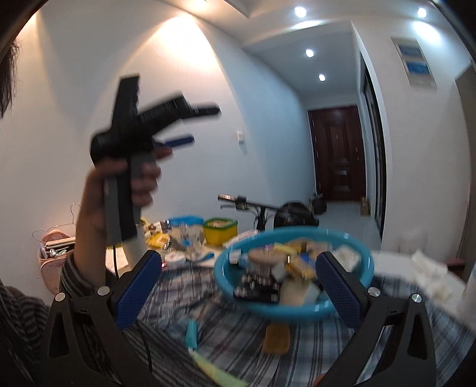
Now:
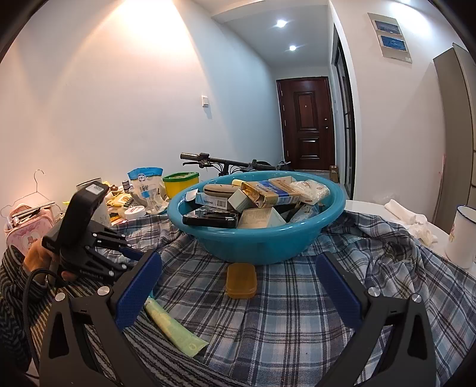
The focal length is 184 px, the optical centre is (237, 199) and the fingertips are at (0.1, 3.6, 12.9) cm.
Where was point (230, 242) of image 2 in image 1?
[272, 315]
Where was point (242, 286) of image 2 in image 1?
[278, 344]
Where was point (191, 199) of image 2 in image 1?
[235, 262]
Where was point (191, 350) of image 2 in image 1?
out of view
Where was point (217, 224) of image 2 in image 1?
[263, 302]
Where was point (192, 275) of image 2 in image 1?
[233, 330]
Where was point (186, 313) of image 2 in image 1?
[228, 364]
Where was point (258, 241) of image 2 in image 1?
[297, 317]
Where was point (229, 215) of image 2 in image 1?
[273, 290]
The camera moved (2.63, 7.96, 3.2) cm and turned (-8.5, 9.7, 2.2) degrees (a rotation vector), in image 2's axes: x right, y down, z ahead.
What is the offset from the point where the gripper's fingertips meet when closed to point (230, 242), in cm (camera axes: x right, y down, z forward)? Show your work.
In image 1: (272, 315)
Lens distortion: too large to triangulate
Estimated depth ≈ 21.5 cm
Right of the camera = (x - centre x) × depth / focal length = (230 - 237) × 21.5 / 184 = -0.8 cm
Down from the camera = (y - centre y) × depth / focal length = (242 - 199) × 21.5 / 184 = 5.0 cm
Offset = (right, down, depth) - fingertips = (-0.8, 5.0, 21.5) - (0.1, 3.6, 12.9) = (-0.9, 1.4, 8.6) cm
Between the fingers? no
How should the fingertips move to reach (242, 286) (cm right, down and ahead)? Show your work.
In image 1: (278, 344)
Lens distortion: too large to triangulate
Estimated depth ≈ 22.9 cm
Right of the camera ≈ 0.8 cm
Down from the camera ≈ 11.9 cm
Offset = (right, down, depth) - fingertips = (0.8, 11.9, 22.9) - (0.1, 3.6, 12.9) = (0.7, 8.3, 10.0) cm
Between the fingers? no
